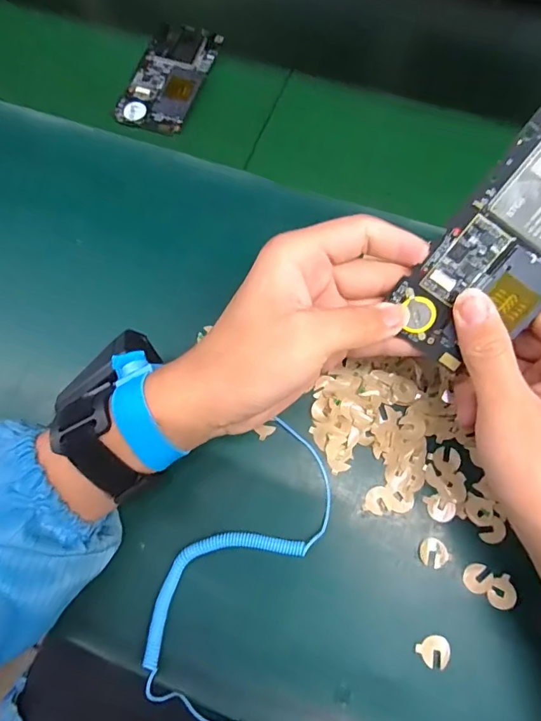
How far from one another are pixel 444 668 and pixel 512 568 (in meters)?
0.073

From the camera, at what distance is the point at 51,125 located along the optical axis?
397 mm

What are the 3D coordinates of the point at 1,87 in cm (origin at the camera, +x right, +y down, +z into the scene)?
(-35.7, -36.3, 60.1)

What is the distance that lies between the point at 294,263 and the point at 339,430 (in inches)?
5.19

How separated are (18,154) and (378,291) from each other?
34.3cm

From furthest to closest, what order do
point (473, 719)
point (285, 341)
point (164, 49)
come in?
point (164, 49)
point (473, 719)
point (285, 341)

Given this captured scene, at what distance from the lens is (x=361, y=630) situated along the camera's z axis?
0.280 meters

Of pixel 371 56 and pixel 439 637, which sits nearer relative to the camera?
pixel 439 637

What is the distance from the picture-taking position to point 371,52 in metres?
0.859

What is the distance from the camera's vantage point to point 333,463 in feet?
1.008

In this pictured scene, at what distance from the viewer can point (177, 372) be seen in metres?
0.233

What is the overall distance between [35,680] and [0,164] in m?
0.462

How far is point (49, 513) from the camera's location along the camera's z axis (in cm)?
23.9

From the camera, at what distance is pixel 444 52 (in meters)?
0.845

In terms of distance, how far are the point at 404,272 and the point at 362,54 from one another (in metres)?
0.822

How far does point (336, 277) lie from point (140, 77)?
0.317 meters

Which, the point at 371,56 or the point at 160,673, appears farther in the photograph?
the point at 371,56

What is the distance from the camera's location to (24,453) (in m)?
0.242

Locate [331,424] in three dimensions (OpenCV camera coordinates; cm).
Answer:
(4.2, 4.4, 31.1)

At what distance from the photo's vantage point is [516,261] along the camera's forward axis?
9.09 inches

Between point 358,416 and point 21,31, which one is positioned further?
point 21,31

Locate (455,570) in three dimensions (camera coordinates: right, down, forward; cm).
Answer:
(11.7, 13.3, 28.6)

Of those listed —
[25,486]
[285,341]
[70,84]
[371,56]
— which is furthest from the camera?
[371,56]
